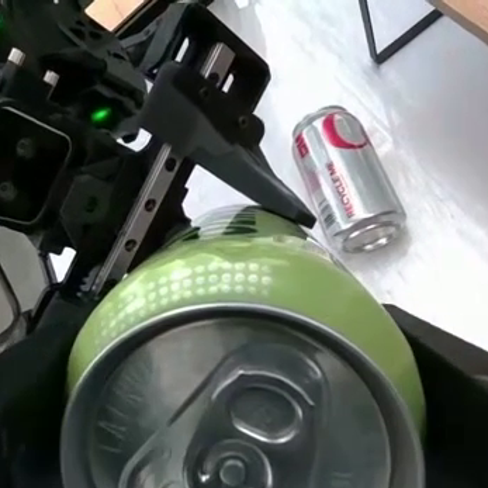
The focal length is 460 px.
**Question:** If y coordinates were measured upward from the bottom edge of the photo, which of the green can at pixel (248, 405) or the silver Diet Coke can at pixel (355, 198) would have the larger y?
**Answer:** the silver Diet Coke can

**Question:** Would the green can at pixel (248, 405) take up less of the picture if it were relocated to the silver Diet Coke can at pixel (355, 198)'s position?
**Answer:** yes

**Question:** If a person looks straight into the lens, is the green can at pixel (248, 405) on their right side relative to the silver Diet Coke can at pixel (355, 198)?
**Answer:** yes

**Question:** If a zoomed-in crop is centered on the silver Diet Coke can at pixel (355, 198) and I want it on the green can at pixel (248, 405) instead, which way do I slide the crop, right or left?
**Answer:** left

